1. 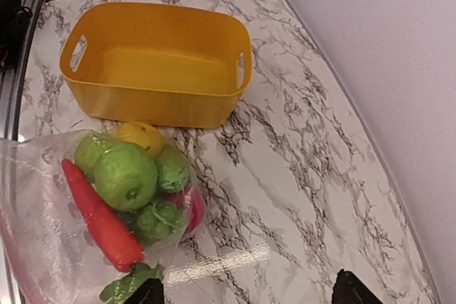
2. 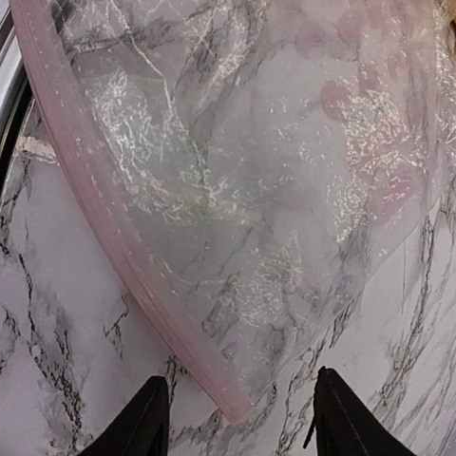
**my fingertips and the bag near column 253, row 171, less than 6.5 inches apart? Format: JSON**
{"estimate": true}

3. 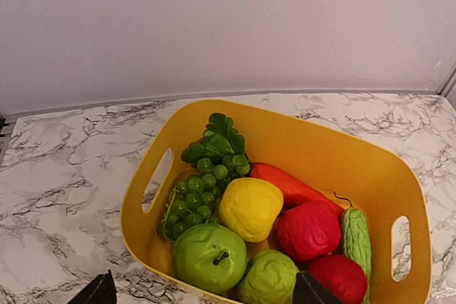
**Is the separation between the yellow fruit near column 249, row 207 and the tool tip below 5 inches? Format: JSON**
{"estimate": false}

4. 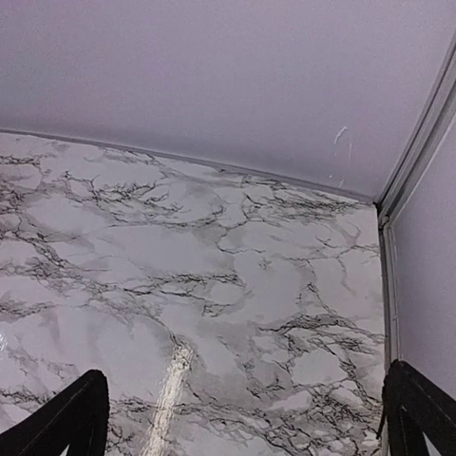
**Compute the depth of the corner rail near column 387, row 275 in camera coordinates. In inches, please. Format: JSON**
{"estimate_in": 15.2}

